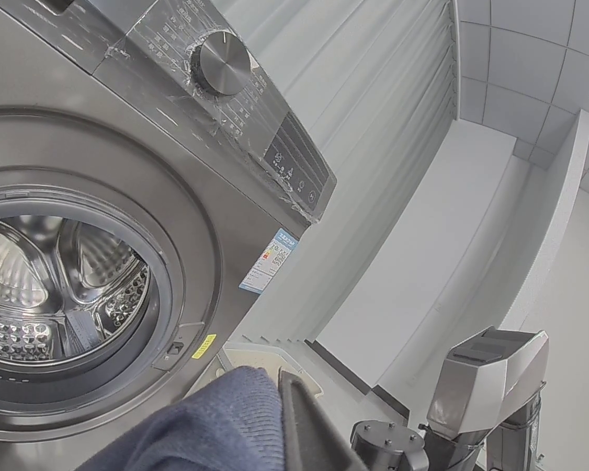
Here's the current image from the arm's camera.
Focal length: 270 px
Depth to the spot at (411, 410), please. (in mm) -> 2214 millimeters
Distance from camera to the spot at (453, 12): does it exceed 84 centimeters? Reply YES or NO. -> YES
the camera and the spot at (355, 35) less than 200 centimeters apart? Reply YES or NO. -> YES
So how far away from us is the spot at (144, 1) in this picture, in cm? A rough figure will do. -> 15 centimeters
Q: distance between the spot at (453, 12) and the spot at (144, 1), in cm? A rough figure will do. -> 257 centimeters
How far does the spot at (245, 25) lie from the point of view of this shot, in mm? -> 743 millimeters
